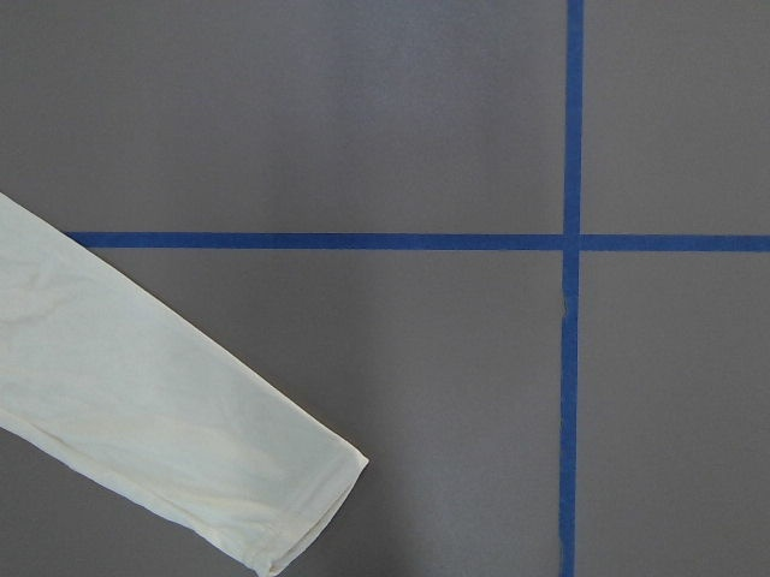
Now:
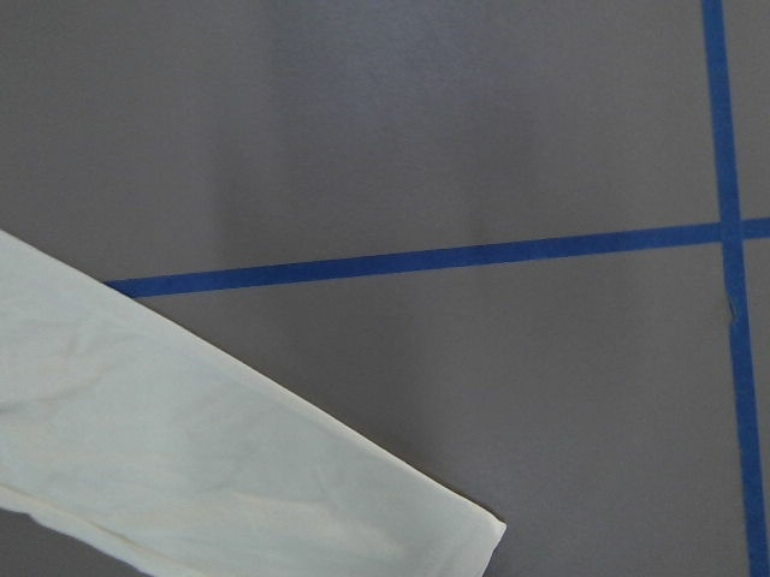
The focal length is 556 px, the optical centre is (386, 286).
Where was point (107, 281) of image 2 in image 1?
[66, 232]
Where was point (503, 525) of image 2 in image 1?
[366, 459]
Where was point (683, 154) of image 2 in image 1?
[541, 177]
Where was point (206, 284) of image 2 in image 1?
[147, 242]
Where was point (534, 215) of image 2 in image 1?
[417, 214]
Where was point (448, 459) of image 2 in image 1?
[328, 403]
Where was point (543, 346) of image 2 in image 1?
[413, 320]
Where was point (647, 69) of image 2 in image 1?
[519, 105]
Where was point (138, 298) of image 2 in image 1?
[91, 248]
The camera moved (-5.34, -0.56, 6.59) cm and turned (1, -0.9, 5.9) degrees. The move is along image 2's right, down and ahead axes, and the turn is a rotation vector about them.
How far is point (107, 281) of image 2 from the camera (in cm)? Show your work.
In image 1: (66, 232)
Lens distortion: small
With the camera's turn undone = (66, 232) rotated by (-1, 0.9, -5.9) degrees = (75, 275)
Shift in x = 75 − 107 = -32 px
Pixels from centre = 75 − 386 = -311 px
Depth = (focal length × move right − pixels from centre × move ahead) / shift = (556 × (-5.34) − (-311) × 6.59) / (-32) = (-2969.04 − (-2049.49)) / (-32) = -919.55 / (-32) = 28.7 cm
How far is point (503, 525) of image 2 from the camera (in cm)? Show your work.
In image 1: (366, 459)
Lens distortion: small
With the camera's turn undone = (366, 459) rotated by (-1, 0.9, -5.9) degrees = (393, 470)
Shift in x = 393 − 503 = -110 px
Pixels from centre = 393 − 386 = 7 px
Depth = (focal length × move right − pixels from centre × move ahead) / shift = (556 × (-5.34) − 7 × 6.59) / (-110) = (-2969.04 − 46.13) / (-110) = -3015.17 / (-110) = 27.4 cm
